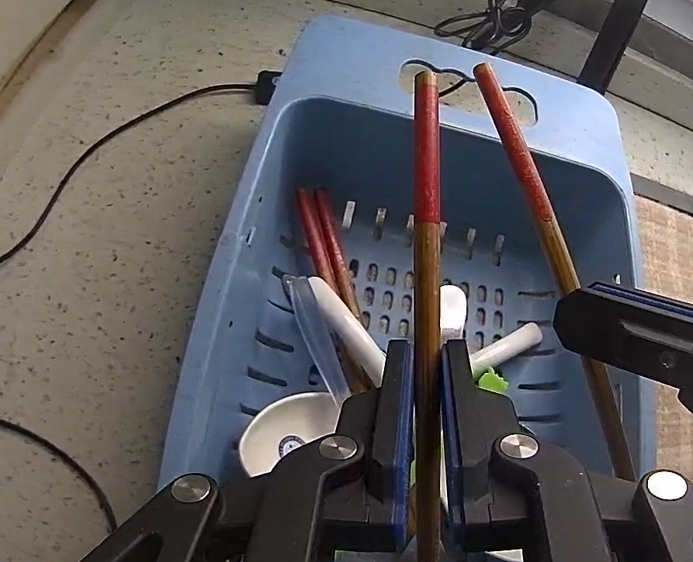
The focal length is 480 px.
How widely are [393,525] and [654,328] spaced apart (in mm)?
81

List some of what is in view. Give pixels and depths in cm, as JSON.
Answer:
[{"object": "perforated blue plastic basket", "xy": [599, 150], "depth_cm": 21.0}]

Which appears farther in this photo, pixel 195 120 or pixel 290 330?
pixel 195 120

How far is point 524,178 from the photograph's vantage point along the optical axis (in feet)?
0.45

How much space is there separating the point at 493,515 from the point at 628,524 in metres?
0.02

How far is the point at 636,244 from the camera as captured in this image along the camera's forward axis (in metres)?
0.19

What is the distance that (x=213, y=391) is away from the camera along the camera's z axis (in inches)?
6.19

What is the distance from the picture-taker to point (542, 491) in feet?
0.21

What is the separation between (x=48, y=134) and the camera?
258 millimetres

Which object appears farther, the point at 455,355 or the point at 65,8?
the point at 65,8

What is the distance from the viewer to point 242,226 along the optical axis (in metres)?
0.17

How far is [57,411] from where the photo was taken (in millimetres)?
205

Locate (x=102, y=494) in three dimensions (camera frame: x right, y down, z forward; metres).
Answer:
(-0.122, 0.105, 0.194)

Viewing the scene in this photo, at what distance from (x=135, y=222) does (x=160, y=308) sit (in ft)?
0.17

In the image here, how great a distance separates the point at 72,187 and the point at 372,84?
7.31 inches

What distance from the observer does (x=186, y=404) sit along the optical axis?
14.5cm

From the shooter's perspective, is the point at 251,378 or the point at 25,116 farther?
the point at 25,116

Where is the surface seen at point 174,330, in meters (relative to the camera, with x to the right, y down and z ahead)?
(-0.088, 0.026, 0.231)
